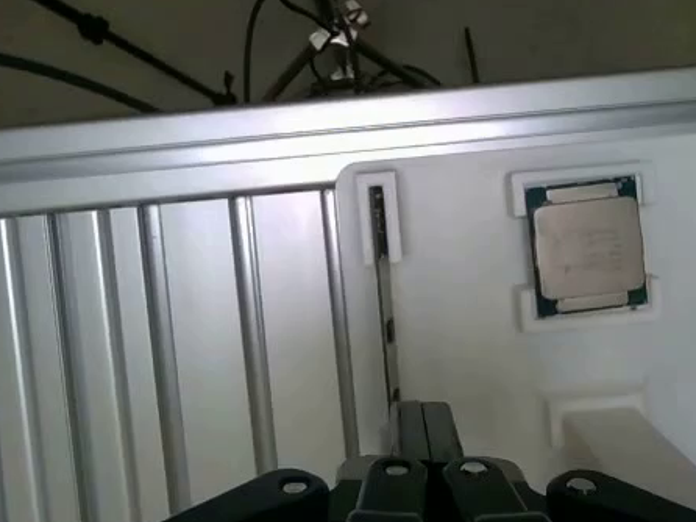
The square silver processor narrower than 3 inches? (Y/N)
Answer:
Y
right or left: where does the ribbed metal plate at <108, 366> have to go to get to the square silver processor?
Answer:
right
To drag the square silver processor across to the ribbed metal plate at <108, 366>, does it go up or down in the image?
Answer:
down
